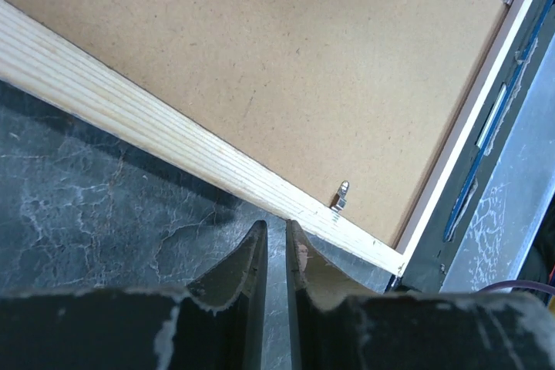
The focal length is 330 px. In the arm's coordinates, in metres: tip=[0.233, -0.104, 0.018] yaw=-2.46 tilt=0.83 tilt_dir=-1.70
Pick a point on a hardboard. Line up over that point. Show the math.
Hardboard: at (325, 82)
Spot straight below the gripper: (255, 216)
Error right in the picture ≈ 0.035 m
Error up in the picture ≈ 0.061 m
Picture right, in the arm's axes = (cos(yaw), sin(yaw)) = (cos(-2.46), sin(-2.46)) = (-0.777, -0.630)
Picture up, in the arm's axes = (-sin(yaw), cos(yaw)) = (0.630, -0.777)
Move = error right · picture right + error up · picture up = 0.035 · (-0.777, -0.630) + 0.061 · (0.630, -0.777) = (0.011, -0.069) m
Target = tip + move = (0.233, -0.104) + (0.011, -0.069) = (0.244, -0.173) m
Length of the move = √(0.011² + (-0.069)²) = 0.070 m
Lined up before the move (within 0.02 m)? 0.070 ≥ 0.02, so no
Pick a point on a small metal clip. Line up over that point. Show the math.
Small metal clip: at (338, 202)
Spot straight below the gripper: (255, 216)
Error right in the picture ≈ 0.050 m
Error up in the picture ≈ -0.003 m
Picture right, in the arm's axes = (cos(yaw), sin(yaw)) = (cos(-2.46), sin(-2.46)) = (-0.777, -0.630)
Picture up, in the arm's axes = (-sin(yaw), cos(yaw)) = (0.630, -0.777)
Move = error right · picture right + error up · picture up = 0.050 · (-0.777, -0.630) + (-0.003) · (0.630, -0.777) = (-0.041, -0.029) m
Target = tip + move = (0.233, -0.104) + (-0.041, -0.029) = (0.192, -0.133) m
Length of the move = √((-0.041)² + (-0.029)²) = 0.050 m
Lined up before the move (within 0.02 m)? 0.050 ≥ 0.02, so no
